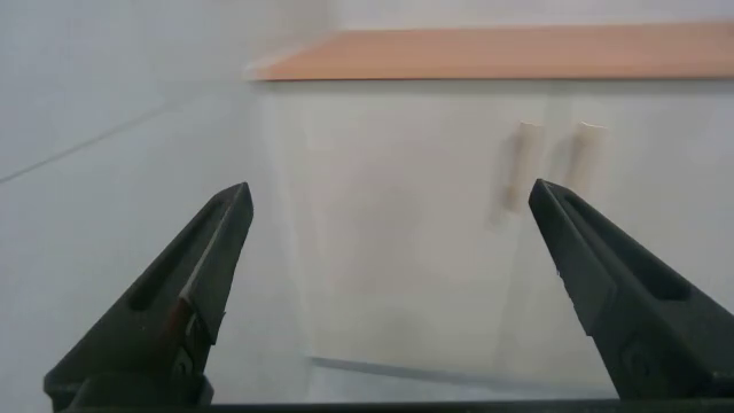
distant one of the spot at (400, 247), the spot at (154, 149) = the spot at (400, 247)
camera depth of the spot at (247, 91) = 54.5 cm
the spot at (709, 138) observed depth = 53.7 cm
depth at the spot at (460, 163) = 59.5 cm
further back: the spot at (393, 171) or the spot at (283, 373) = the spot at (283, 373)
